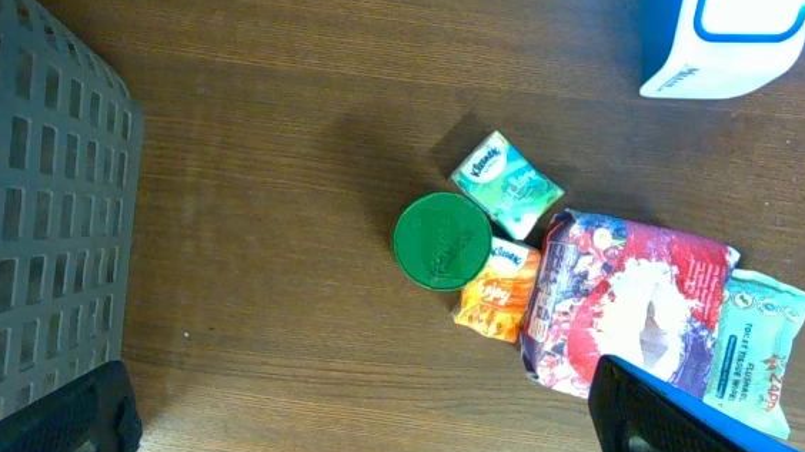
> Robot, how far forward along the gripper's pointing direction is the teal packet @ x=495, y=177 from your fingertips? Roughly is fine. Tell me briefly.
27 cm in the pointing direction.
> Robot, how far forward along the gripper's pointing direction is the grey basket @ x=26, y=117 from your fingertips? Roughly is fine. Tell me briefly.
18 cm in the pointing direction.
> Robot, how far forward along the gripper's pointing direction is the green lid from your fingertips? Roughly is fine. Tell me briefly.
20 cm in the pointing direction.
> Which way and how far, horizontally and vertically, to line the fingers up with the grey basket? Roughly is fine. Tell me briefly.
Approximately 18 cm to the left and 1 cm up.
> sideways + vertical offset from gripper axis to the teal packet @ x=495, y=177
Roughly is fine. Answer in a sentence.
To line the gripper up with the teal packet @ x=495, y=177 in its own frame, it should move 10 cm to the right and 6 cm down.
